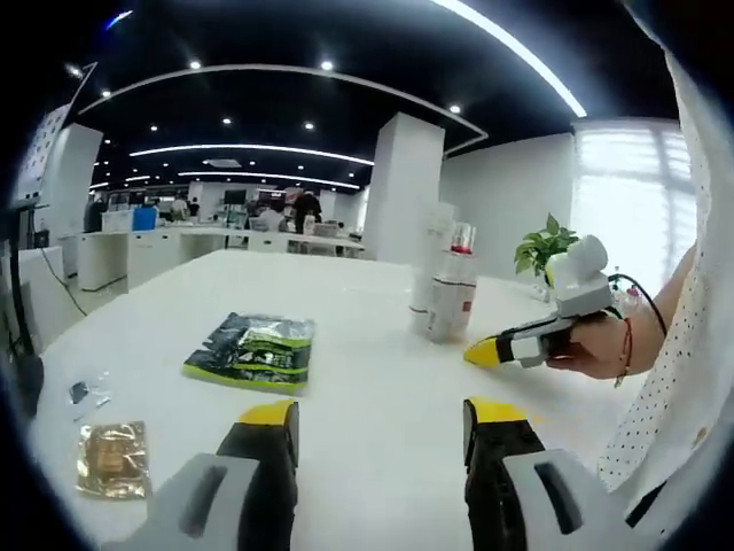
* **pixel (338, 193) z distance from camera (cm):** 529.2
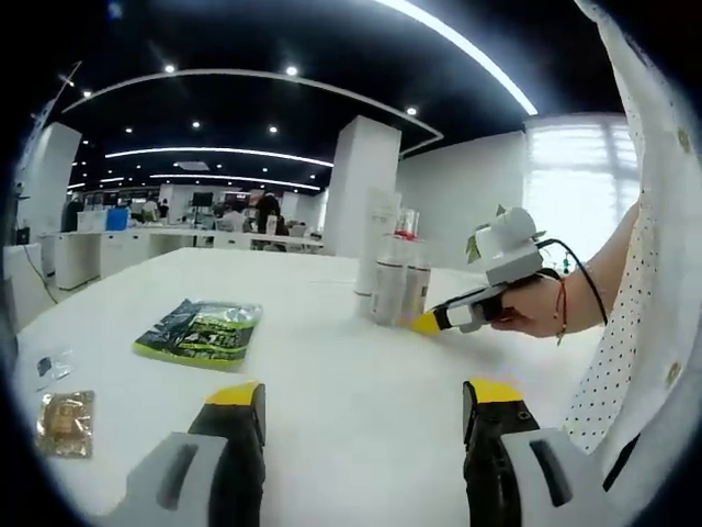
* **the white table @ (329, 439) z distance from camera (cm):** 10.9
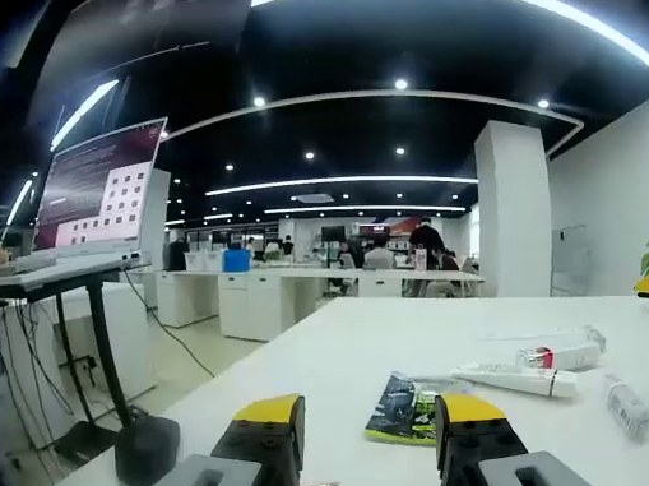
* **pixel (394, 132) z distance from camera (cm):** 347.3
